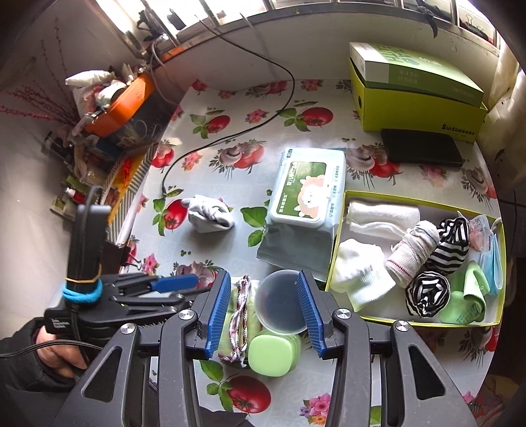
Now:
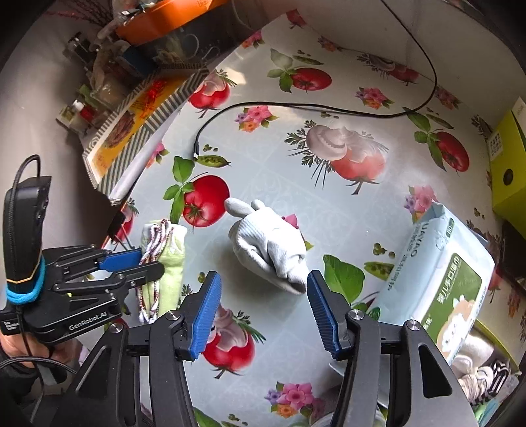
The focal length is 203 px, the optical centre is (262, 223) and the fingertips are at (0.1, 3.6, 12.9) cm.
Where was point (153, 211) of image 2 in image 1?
[148, 234]
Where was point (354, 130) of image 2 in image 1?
[244, 142]
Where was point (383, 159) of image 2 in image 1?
[263, 148]
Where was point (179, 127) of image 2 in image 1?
[150, 183]
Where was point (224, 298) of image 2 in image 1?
[196, 258]
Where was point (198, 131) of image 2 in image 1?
[162, 181]
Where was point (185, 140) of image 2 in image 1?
[156, 189]
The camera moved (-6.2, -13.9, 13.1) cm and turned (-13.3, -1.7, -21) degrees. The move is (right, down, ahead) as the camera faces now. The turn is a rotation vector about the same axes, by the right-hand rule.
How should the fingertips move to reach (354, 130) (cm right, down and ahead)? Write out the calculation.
Same point in image 1: (244, 142)
Lens distortion: too large to triangulate
Estimated depth: about 21.7 cm
Right of the camera: about 11.6 cm
Down from the camera: about -11.7 cm
Offset = (right, down, depth) - fingertips = (11.6, -11.7, 21.7) - (0.1, 3.6, 12.9) = (11.5, -15.3, 8.8) cm
Would closing now pinch that exact spot? no
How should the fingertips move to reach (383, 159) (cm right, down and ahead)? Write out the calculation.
Same point in image 1: (263, 148)
Lens distortion: too large to triangulate
Estimated depth: about 19.9 cm
Right of the camera: about 14.1 cm
Down from the camera: about -7.6 cm
Offset = (right, down, depth) - fingertips = (14.1, -7.6, 19.9) - (0.1, 3.6, 12.9) = (14.0, -11.2, 7.0) cm
Would closing now pinch that exact spot? no
